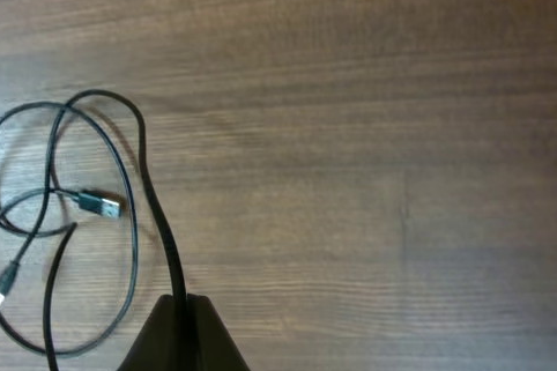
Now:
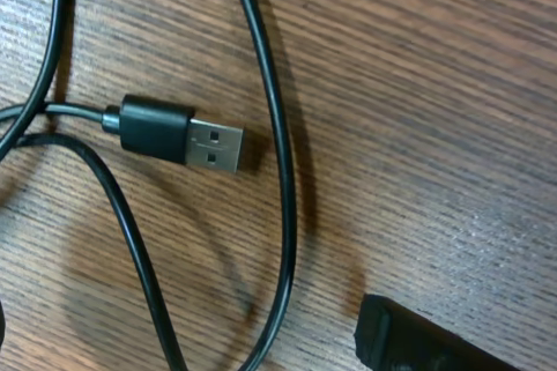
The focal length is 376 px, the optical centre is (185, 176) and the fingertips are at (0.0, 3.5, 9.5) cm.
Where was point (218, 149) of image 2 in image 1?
[111, 210]
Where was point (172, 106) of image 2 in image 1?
[93, 192]
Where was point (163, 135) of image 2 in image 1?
[93, 204]
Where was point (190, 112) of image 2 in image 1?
[101, 197]
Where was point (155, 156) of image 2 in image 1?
[90, 210]
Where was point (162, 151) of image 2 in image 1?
[93, 209]
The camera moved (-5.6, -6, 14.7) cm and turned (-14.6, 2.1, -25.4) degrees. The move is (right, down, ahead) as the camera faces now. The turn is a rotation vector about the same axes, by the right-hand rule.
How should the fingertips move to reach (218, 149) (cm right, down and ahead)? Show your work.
In image 1: (111, 210)
Lens distortion: small
Without the rotation = (111, 210) rotated by (14.6, -2.1, 25.4) degrees = (109, 77)
Disparity in x = 109 − 218 = -109 px
Pixels from centre = 109 − 185 = -76 px
Depth = (focal length × move right − pixels from centre × move ahead) / disparity = (376 × (-5.6) − (-76) × 14.7) / (-109) = (-2105.6 − (-1117.2)) / (-109) = -988.4 / (-109) = 9.1 cm
Right of the camera = (x − centre x) × depth / focal length = (218 − 185) × 9.1 / 376 = 0.8 cm
Down from the camera = (y − centre y) × depth / focal length = (149 − 176) × 9.1 / 376 = -0.7 cm
Offset = (right, down, depth) − fingertips = (0.8, -0.7, 9.1) − (0.0, 3.5, 9.5) = (0.8, -4.2, -0.4) cm
If I closed now, would that point be between the fingertips? no
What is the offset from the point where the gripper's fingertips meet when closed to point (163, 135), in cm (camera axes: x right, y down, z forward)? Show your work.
In image 1: (93, 204)
Lens distortion: small
Without the rotation = (93, 204) rotated by (14.6, -2.1, 25.4) degrees = (94, 63)
Disparity in y = 63 − 135 = -72 px
Pixels from centre = 63 − 176 = -113 px
Depth = (focal length × move down − pixels from centre × move ahead) / disparity = (376 × (-6) − (-113) × 14.7) / (-72) = (-2256 − (-1661.1)) / (-72) = -594.9 / (-72) = 8.3 cm
Right of the camera = (x − centre x) × depth / focal length = (163 − 185) × 8.3 / 376 = -0.5 cm
Down from the camera = (y − centre y) × depth / focal length = (135 − 176) × 8.3 / 376 = -0.9 cm
Offset = (right, down, depth) − fingertips = (-0.5, -0.9, 8.3) − (0.0, 3.5, 9.5) = (-0.5, -4.4, -1.2) cm
If I closed now, would that point be between the fingertips? no
